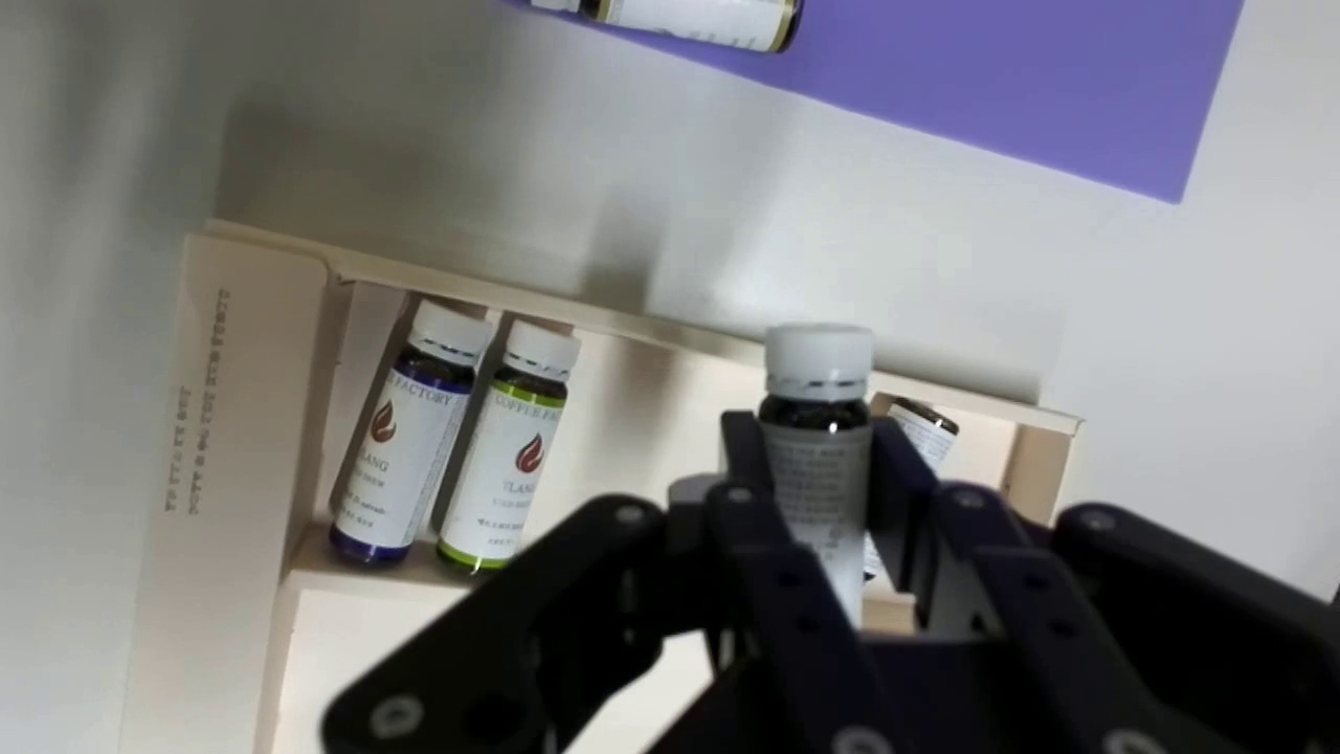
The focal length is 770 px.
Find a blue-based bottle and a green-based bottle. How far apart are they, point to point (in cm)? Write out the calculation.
Blue-based bottle: pixel (404, 451), depth ≈ 22.0 cm
Green-based bottle: pixel (507, 460), depth ≈ 22.6 cm
Offset across the image ≈ 2.8 cm
Depth offset = 22.6 - 22.0 = 0.6 cm
Distance = sqrt(offset across the image^2 + depth offset^2) = sqrt(2.8^2 + 0.6^2) = 2.9 cm
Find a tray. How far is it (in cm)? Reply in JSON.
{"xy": [221, 418], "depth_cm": 20.3}
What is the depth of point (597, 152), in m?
0.242
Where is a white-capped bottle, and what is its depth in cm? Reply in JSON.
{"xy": [819, 471], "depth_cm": 15.3}
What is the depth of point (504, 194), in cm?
23.8
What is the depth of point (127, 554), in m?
0.232
